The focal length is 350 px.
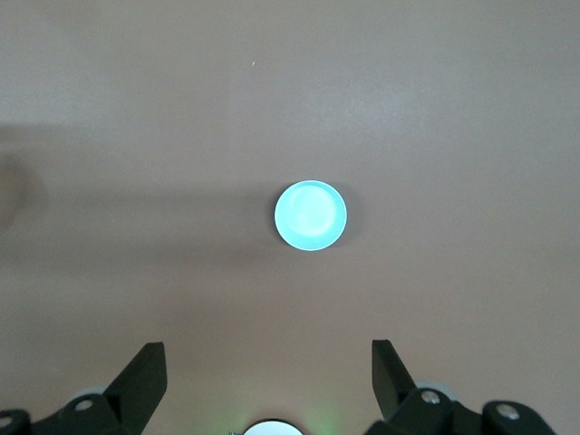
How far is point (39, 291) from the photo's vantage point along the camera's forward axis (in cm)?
67.8

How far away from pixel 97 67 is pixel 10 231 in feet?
1.157

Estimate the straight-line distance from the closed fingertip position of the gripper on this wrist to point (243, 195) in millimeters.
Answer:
480

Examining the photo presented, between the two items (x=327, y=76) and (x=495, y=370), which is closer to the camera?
(x=327, y=76)

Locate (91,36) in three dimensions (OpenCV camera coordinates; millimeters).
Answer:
(-337, -306, 582)

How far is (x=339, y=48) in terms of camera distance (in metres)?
0.572

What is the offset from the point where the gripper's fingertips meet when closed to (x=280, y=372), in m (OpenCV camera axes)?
(-0.013, 0.245, 0.533)

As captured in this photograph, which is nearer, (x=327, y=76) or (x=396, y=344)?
(x=327, y=76)

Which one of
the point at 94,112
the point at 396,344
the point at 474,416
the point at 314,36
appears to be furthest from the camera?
the point at 396,344

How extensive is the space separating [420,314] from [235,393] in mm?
403

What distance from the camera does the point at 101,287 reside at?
26.49 inches

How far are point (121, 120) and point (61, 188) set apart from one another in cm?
17.4

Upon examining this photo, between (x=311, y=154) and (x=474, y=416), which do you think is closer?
(x=474, y=416)

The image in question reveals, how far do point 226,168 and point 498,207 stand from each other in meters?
0.485

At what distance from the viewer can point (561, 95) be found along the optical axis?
0.572 meters

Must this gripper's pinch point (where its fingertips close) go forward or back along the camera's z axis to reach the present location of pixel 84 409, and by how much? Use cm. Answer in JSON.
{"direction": "back", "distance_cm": 6.3}

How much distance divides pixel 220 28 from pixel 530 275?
697mm

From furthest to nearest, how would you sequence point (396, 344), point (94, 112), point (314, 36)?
point (396, 344), point (94, 112), point (314, 36)

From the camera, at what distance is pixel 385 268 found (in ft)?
2.116

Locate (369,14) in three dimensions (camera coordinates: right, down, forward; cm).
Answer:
(12.4, -32.8, 56.0)

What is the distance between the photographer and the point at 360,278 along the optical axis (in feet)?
2.134

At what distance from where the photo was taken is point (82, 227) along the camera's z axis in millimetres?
651

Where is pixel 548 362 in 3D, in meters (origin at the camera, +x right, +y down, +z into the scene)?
(0.495, 0.278, 0.671)

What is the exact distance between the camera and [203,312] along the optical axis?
2.215 feet

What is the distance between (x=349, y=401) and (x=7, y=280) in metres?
0.714

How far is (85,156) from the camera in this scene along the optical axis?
0.624 metres

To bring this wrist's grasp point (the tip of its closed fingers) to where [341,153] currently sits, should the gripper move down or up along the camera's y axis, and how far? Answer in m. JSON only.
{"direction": "up", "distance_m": 0.172}
